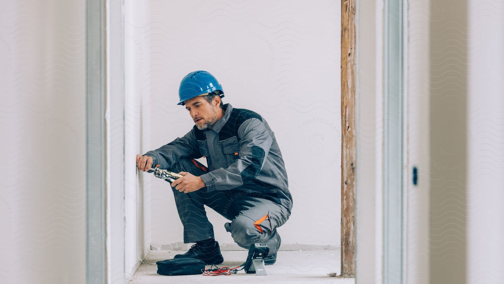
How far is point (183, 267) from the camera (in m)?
7.64
